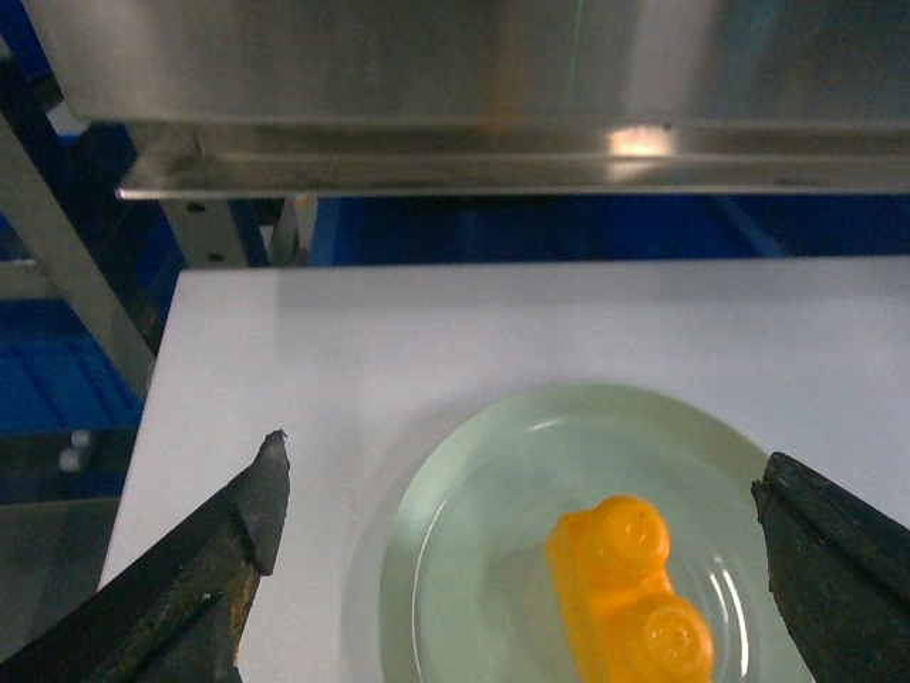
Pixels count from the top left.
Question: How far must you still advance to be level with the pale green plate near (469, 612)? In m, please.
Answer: 0.06 meters.

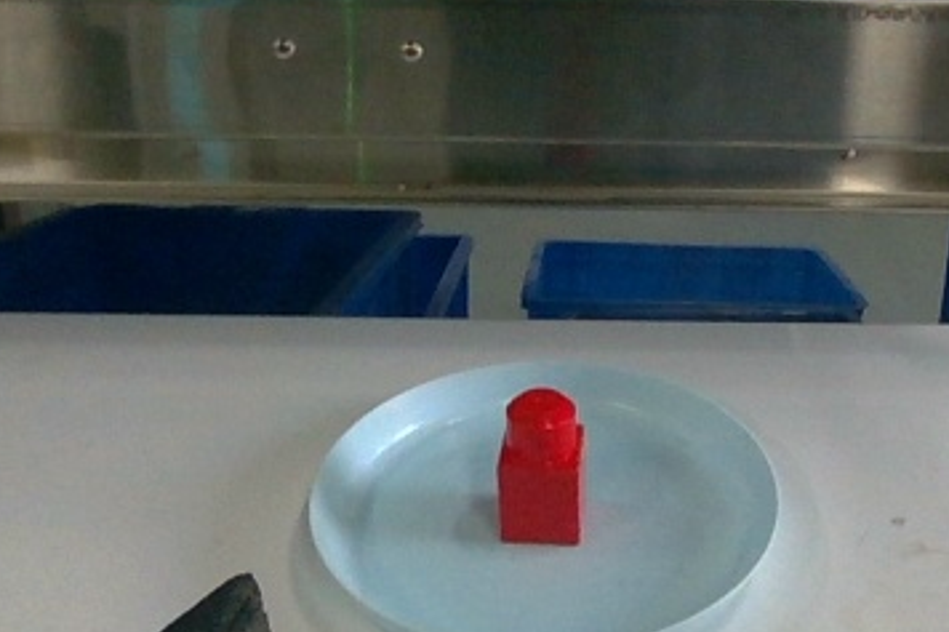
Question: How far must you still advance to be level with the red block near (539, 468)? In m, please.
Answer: 0.25 meters.

